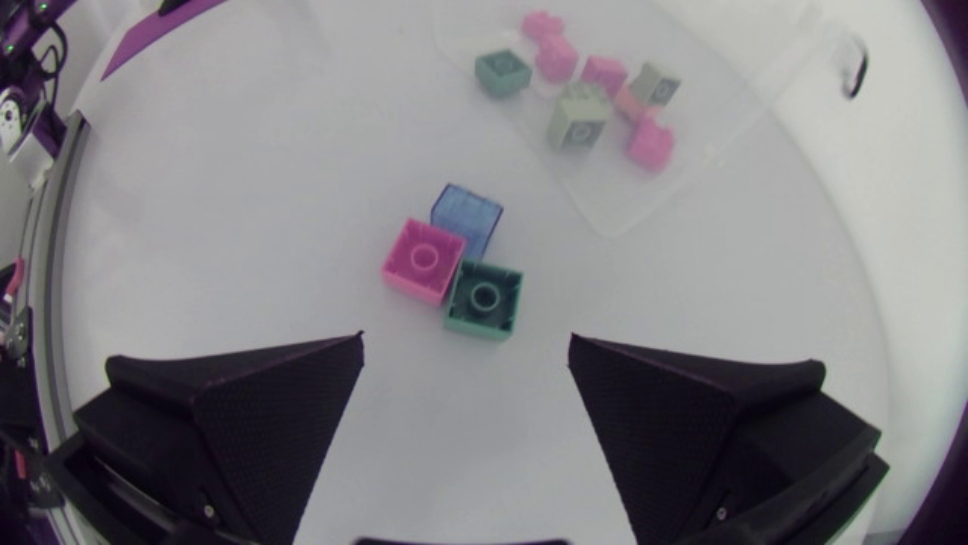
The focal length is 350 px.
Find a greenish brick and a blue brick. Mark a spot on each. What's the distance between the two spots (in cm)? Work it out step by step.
Greenish brick: at (486, 289), depth ≈ 16.4 cm
Blue brick: at (465, 214), depth ≈ 16.6 cm
Offset across the image ≈ 3.8 cm
Depth offset = 16.6 - 16.4 = 0.2 cm
Distance = √(offset across the image² + depth offset²) = √(3.8² + 0.2²) = 3.8 cm
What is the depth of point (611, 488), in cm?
14.5
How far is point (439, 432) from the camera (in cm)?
15.1
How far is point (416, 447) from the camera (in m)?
0.147
